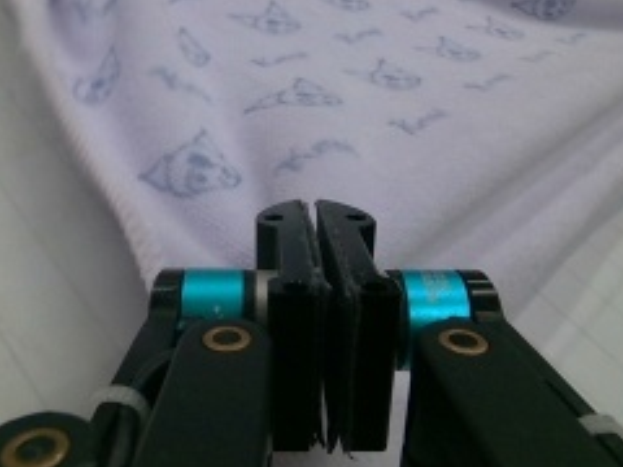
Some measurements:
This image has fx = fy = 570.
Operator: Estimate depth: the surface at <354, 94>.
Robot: 0.213m
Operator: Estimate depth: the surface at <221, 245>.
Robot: 0.143m
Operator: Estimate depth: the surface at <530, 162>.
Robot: 0.218m
